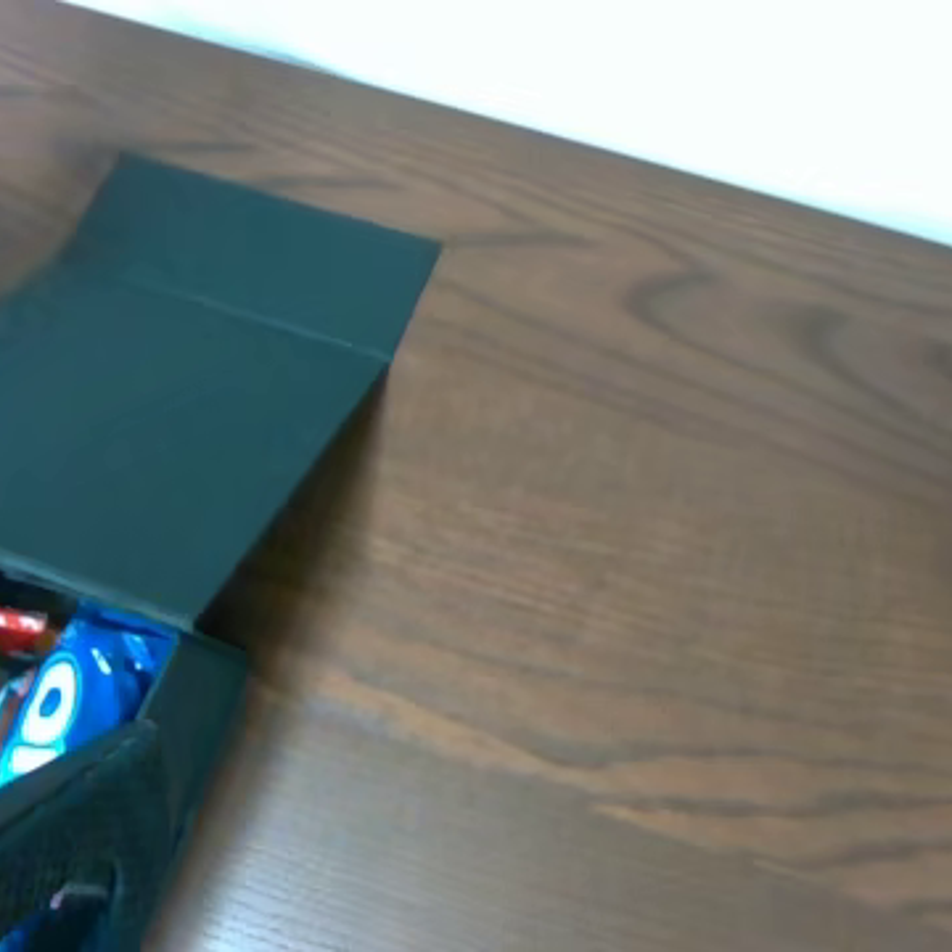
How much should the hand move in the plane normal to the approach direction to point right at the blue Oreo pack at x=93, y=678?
Left 185 mm, down 135 mm

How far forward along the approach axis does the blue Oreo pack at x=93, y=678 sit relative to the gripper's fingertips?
189 mm

